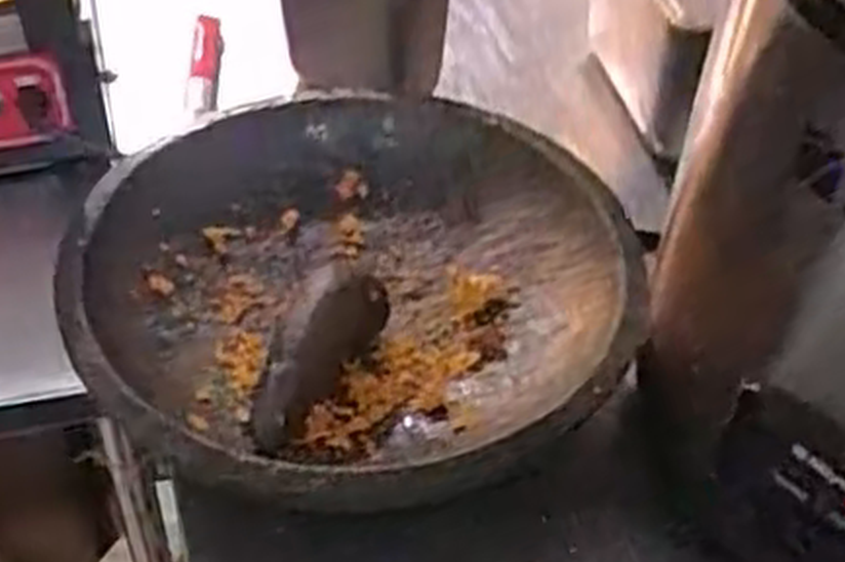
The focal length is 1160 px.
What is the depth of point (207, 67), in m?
0.981
